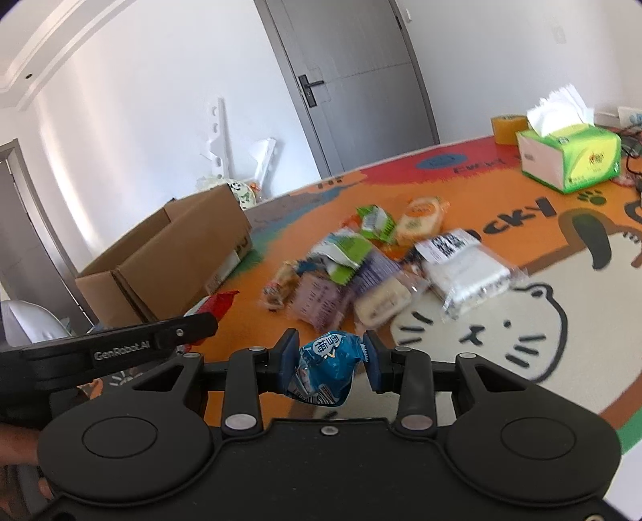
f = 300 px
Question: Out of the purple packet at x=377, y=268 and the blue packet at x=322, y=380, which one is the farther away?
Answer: the purple packet

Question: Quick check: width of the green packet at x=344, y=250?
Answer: approx. 0.034m

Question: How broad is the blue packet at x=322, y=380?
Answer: approx. 0.024m

